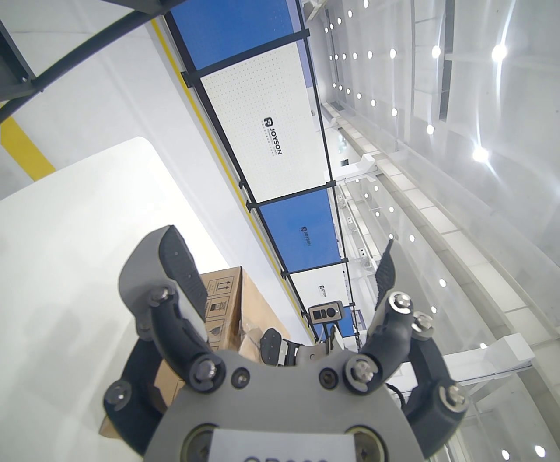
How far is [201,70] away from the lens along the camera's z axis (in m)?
1.904

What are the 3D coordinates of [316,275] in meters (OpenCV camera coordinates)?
(0.549, 0.745, 3.523)

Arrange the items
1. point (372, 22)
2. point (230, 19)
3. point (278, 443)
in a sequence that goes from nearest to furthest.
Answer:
point (278, 443)
point (230, 19)
point (372, 22)

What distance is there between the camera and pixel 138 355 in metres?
0.076

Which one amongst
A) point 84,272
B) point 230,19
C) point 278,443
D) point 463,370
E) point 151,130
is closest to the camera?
point 278,443

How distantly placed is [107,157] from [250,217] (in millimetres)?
2381

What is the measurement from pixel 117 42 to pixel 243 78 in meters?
1.023

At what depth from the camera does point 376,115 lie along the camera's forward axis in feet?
22.476

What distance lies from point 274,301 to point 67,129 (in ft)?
8.588

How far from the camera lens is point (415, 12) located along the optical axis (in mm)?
3833

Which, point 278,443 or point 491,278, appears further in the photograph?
point 491,278

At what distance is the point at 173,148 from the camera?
4.990 ft

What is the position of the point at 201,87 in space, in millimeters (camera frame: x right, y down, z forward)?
(-805, -1406, 1977)

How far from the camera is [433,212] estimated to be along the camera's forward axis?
529.3 centimetres

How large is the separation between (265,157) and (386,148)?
19.313ft

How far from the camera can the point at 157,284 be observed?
77 millimetres

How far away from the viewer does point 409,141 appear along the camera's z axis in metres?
5.822

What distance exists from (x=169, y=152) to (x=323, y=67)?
7725 millimetres

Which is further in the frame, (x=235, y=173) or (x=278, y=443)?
(x=235, y=173)

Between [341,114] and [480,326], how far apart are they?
762.4 centimetres

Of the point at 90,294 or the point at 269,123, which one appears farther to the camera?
the point at 269,123

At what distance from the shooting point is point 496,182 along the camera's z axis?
3663 mm

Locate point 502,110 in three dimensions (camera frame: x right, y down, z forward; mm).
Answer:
(3636, -2009, 3108)
